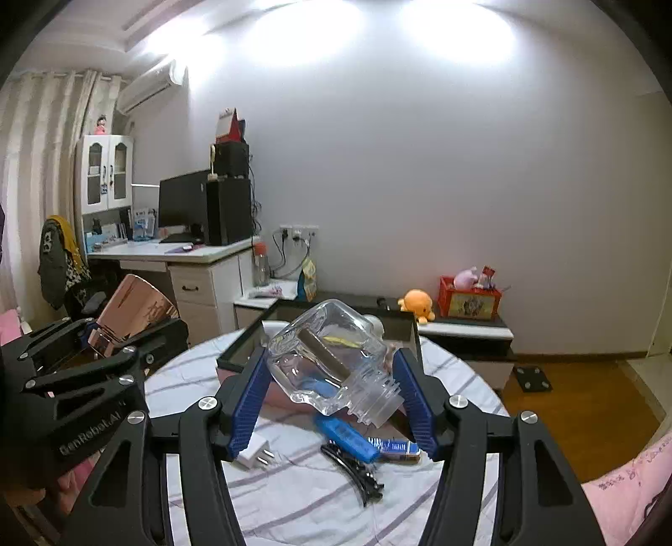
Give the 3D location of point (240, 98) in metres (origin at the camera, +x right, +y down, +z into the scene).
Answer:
(-0.602, -1.260, 1.311)

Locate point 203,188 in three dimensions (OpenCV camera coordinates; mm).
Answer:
(-692, -540, 1210)

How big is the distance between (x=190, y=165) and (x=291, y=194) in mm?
877

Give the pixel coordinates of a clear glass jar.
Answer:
(332, 357)

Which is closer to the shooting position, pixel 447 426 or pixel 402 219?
pixel 447 426

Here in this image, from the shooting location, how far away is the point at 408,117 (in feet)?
3.800

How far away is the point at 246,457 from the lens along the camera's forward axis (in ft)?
0.717

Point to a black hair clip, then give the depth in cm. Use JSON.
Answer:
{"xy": [357, 471], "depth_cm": 22.1}

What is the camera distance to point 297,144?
1.347 m

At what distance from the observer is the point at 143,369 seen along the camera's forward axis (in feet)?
0.318

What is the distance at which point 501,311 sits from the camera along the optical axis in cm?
137.4

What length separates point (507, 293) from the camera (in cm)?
133.2

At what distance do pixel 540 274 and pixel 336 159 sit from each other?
144.2 cm

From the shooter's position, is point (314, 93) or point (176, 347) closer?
point (176, 347)

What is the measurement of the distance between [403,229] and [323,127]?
0.753 m

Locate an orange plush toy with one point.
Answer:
[418,305]

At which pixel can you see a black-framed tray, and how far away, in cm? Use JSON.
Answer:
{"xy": [395, 324], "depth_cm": 48.6}

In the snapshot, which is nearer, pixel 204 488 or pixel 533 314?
pixel 204 488

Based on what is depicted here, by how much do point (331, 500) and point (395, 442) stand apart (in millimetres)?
98

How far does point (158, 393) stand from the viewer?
306 millimetres

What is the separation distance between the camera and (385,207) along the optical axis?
4.466 ft

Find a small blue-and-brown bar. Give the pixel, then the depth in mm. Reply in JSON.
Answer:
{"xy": [397, 447], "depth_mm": 240}

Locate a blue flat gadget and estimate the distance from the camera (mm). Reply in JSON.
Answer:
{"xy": [347, 437], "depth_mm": 251}
